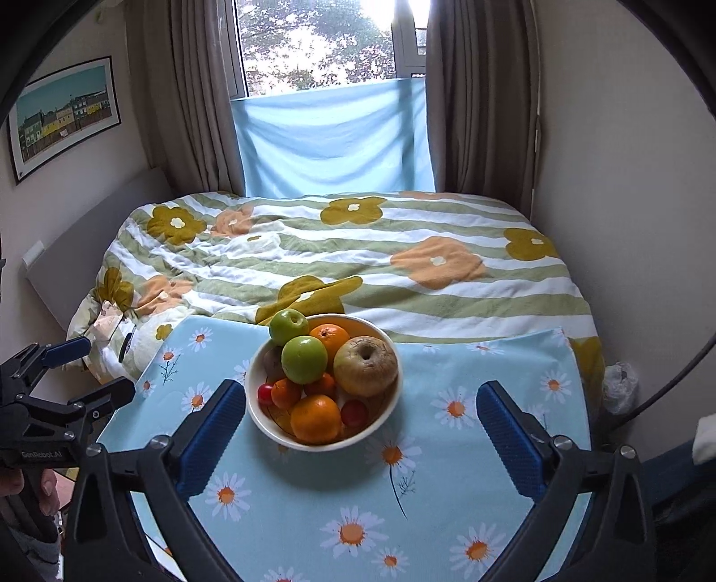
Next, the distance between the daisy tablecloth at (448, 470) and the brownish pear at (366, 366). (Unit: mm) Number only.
151
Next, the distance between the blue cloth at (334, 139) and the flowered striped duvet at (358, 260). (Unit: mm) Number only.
895
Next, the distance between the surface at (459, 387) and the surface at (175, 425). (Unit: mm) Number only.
403
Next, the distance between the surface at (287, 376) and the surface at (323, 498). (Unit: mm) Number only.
146
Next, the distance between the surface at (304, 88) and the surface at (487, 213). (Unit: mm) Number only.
1149
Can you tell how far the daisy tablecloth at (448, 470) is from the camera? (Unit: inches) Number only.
9.8
